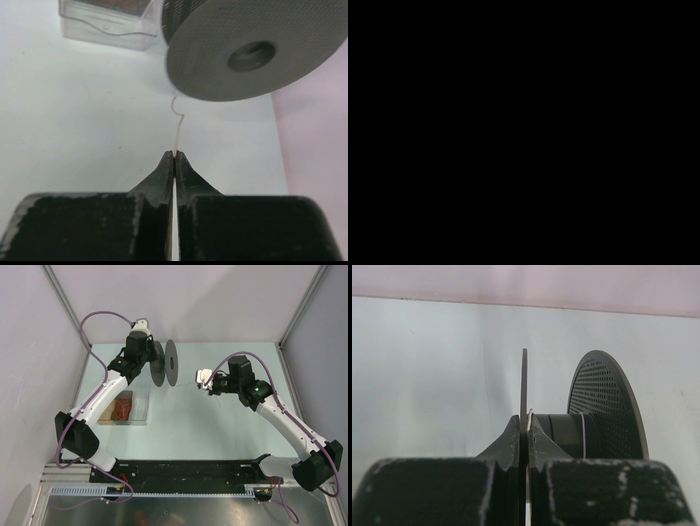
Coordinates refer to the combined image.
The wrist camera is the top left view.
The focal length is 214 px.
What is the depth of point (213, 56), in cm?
23.6
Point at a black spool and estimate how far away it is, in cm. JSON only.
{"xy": [206, 65], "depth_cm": 24.9}
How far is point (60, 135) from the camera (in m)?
0.345
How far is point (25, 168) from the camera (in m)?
0.316
